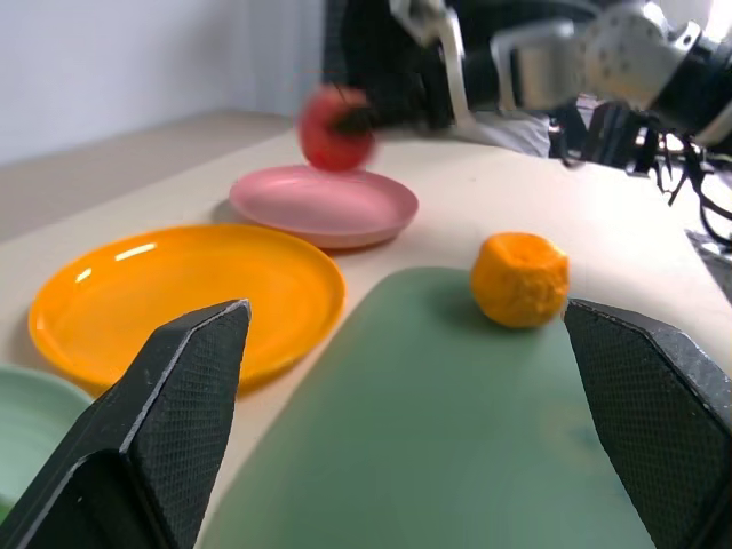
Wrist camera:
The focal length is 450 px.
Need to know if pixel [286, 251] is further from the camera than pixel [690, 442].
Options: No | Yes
Yes
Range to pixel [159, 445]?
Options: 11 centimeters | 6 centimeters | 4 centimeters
6 centimeters
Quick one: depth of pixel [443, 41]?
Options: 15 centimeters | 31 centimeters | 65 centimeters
31 centimeters
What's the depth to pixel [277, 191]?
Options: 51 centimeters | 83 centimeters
51 centimeters
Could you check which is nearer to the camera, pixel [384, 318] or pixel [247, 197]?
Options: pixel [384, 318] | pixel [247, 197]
pixel [384, 318]
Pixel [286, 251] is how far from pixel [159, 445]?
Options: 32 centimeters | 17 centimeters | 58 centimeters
32 centimeters
